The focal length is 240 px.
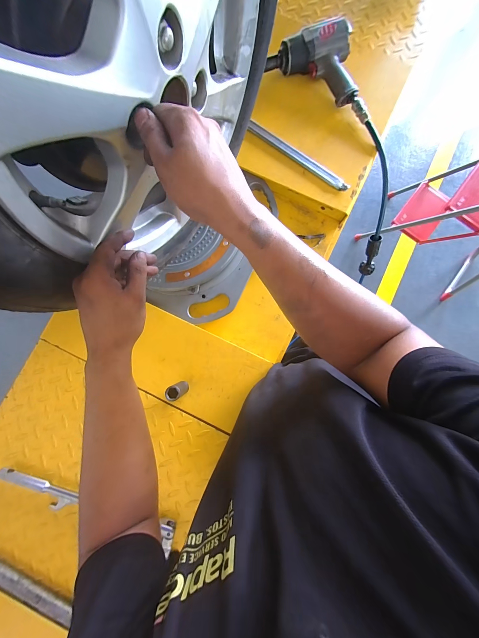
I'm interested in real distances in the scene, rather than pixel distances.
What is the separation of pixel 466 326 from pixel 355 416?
1654mm

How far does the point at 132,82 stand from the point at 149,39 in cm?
3.3

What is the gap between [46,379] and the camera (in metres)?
0.508

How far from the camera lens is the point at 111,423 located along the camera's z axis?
0.927 ft

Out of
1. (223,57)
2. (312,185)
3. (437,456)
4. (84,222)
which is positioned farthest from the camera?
(312,185)

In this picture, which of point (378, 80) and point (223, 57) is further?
point (378, 80)

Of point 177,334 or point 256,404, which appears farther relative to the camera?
point 177,334

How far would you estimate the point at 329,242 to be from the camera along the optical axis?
597 millimetres

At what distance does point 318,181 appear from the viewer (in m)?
0.564

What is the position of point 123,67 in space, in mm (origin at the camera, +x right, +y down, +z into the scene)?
(-92, -201, 195)

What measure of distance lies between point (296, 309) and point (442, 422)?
0.512 ft

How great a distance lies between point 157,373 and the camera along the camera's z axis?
0.520 m

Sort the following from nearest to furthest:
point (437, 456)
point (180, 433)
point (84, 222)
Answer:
point (437, 456)
point (84, 222)
point (180, 433)

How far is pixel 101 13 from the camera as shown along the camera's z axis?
0.577 ft

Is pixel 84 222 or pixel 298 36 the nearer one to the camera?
pixel 84 222

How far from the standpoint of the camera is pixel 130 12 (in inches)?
7.04

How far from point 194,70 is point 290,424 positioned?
0.395 metres

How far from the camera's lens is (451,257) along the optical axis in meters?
1.404

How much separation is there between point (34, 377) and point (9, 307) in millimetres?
358

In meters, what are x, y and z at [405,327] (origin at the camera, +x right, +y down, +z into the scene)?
(0.179, 0.009, 0.263)

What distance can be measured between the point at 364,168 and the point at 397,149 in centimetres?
137.7

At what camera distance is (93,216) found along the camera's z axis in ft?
0.918

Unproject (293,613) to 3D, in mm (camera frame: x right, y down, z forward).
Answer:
(29, 160, 133)
